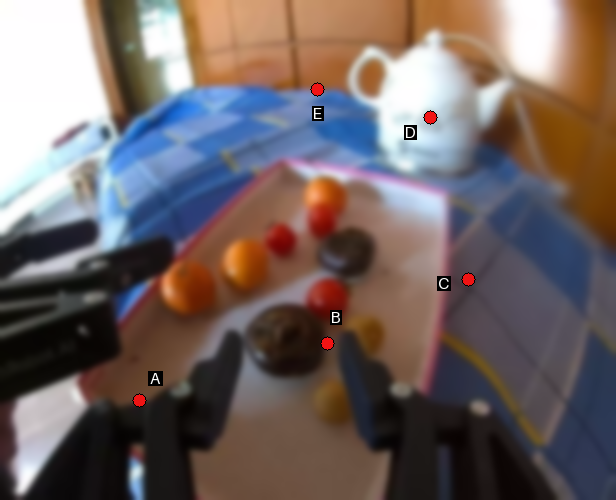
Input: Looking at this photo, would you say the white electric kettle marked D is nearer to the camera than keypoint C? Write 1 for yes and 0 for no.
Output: 0
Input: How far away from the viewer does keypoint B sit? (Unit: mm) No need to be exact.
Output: ~170 mm.
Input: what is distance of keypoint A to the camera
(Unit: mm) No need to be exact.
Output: ~136 mm.
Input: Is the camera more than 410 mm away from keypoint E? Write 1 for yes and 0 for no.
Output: 1
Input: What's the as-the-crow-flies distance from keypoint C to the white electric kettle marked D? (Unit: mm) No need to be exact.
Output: ~199 mm.
